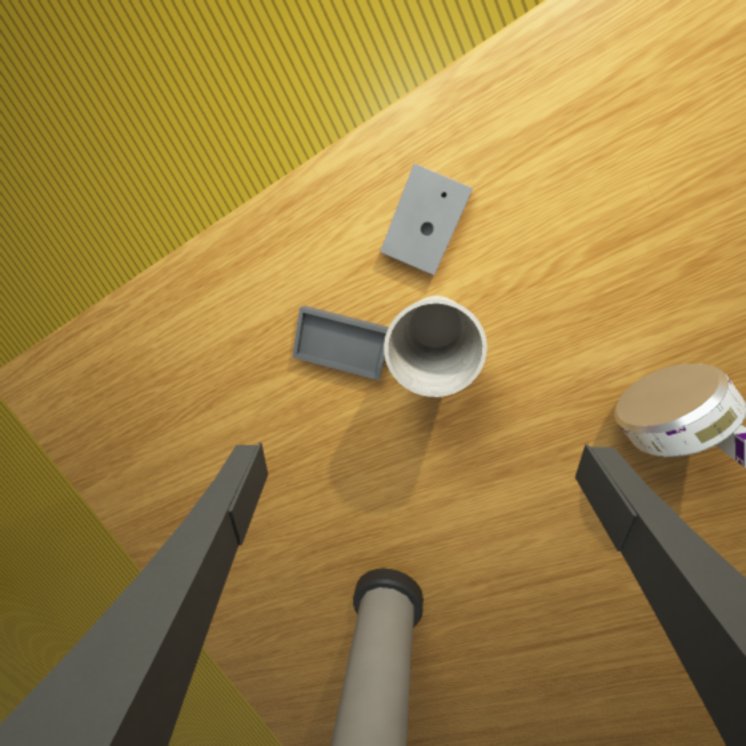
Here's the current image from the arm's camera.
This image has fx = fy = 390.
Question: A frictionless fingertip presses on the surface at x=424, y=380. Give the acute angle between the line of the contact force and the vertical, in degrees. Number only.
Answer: 83

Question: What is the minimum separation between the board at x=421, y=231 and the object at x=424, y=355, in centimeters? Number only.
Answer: 1.9

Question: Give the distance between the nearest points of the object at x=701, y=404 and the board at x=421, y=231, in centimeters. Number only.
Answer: 20.7

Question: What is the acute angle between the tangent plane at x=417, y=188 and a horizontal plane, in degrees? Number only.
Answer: 0

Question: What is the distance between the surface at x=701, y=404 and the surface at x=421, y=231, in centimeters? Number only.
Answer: 26.1

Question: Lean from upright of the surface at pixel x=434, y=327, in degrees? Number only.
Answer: 90

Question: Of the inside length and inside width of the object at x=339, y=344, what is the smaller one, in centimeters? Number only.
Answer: 4.6

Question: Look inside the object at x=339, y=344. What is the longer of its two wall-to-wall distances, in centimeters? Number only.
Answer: 8.6

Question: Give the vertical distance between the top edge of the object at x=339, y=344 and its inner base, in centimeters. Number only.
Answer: 0.9

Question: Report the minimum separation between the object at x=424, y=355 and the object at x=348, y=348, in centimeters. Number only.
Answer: 1.4

